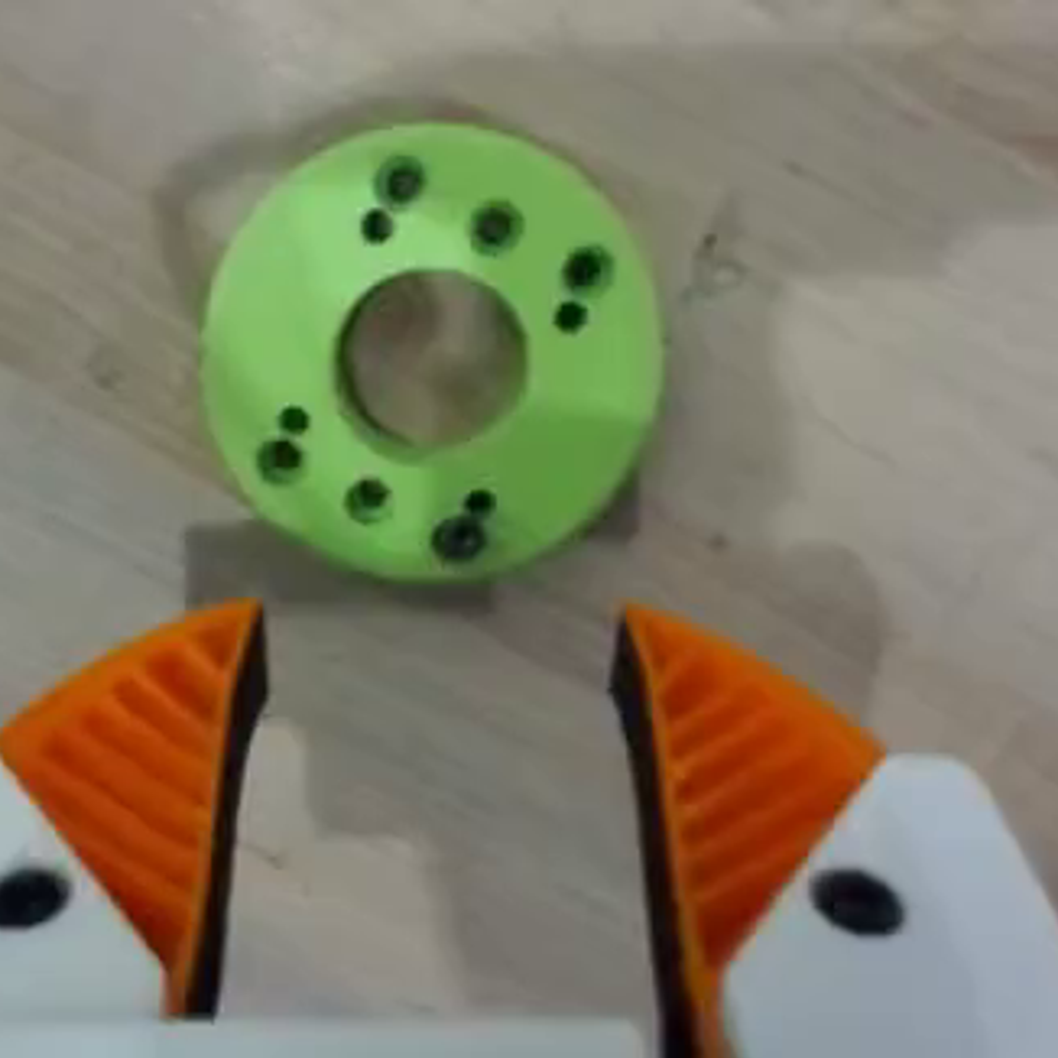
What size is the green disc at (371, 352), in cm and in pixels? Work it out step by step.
Physical size ≈ 8.6 cm
Endpoints: (202, 352), (660, 352)
Size in the image = 660 − 202 = 458 px
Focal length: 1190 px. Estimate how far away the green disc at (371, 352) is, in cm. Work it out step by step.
Depth = focal length × physical size ÷ size in the image = 1190 × 8.6 ÷ 458 = 22.3 cm
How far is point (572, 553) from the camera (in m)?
0.25
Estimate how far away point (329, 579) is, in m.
0.26
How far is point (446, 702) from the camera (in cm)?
26.6
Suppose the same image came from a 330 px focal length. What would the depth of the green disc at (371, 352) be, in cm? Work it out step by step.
Depth = focal length × physical size ÷ size in the image = 330 × 8.6 ÷ 458 = 6.2 cm
